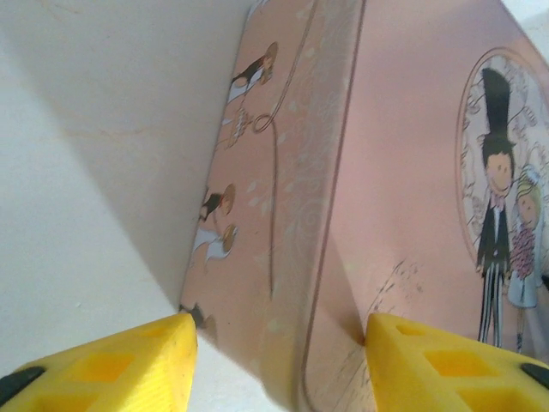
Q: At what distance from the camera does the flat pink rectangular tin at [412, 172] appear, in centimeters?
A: 11.2 cm
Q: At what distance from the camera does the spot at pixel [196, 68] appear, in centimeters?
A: 16.1 cm
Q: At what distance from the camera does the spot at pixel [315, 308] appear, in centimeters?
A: 8.2 cm
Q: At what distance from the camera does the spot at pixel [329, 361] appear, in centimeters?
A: 8.4 cm
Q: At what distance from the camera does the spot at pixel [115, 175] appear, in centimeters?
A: 13.9 cm
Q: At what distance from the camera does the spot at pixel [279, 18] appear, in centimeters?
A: 14.3 cm
